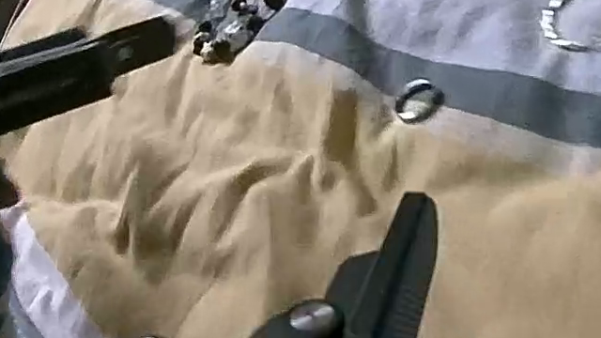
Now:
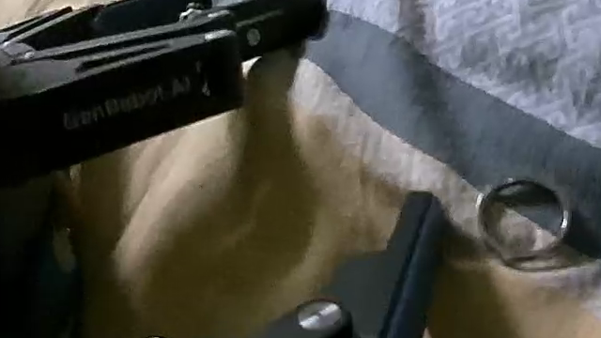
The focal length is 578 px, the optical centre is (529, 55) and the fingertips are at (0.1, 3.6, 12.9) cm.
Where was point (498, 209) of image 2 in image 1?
[408, 101]
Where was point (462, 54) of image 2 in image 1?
[388, 35]
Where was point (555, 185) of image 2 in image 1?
[437, 85]
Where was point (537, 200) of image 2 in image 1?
[422, 89]
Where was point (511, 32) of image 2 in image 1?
[414, 20]
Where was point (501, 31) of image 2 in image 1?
[409, 20]
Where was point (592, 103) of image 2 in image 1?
[456, 46]
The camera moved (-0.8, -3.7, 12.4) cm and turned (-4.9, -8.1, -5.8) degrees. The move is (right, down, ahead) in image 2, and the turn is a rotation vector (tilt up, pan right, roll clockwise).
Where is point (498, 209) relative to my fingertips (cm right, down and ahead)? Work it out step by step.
In image 1: (408, 101)
Lens distortion: small
Without the rotation = (408, 101) rotated by (4.9, 8.1, 5.8) degrees = (490, 43)
Disparity in y = 43 - 209 = -166 px
Pixels from centre = 43 - 55 = -12 px
Depth = (focal length · move down - pixels from centre · move ahead) / disparity = (578 · (-3.7) - (-12) · 12.4) / (-166) = (-2138.6 - (-148.8)) / (-166) = -1989.8 / (-166) = 12.0 cm
Right of the camera = (x - centre x) · depth / focal length = (498 - 529) · 12.0 / 578 = -0.6 cm
Down from the camera = (y - centre y) · depth / focal length = (209 - 55) · 12.0 / 578 = 3.2 cm
Offset = (right, down, depth) - fingertips = (-0.6, 3.2, 12.0) - (0.1, 3.6, 12.9) = (-0.7, -0.4, -0.9) cm
Would the fingertips close on that exact spot? yes
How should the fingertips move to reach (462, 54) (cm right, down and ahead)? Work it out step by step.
In image 1: (388, 35)
Lens distortion: small
Without the rotation = (388, 35) rotated by (4.9, 8.1, 5.8) degrees = (477, -24)
Disparity in y = -24 - 54 = -78 px
Pixels from centre = -24 - 55 = -79 px
Depth = (focal length · move down - pixels from centre · move ahead) / disparity = (578 · (-3.7) - (-79) · 12.4) / (-78) = (-2138.6 - (-979.6)) / (-78) = -1159 / (-78) = 14.9 cm
Right of the camera = (x - centre x) · depth / focal length = (462 - 529) · 14.9 / 578 = -1.7 cm
Down from the camera = (y - centre y) · depth / focal length = (54 - 55) · 14.9 / 578 = 0.0 cm
Offset = (right, down, depth) - fingertips = (-1.7, 0.0, 14.9) - (0.1, 3.6, 12.9) = (-1.8, -3.6, 2.0) cm
Would the fingertips close on that exact spot? no
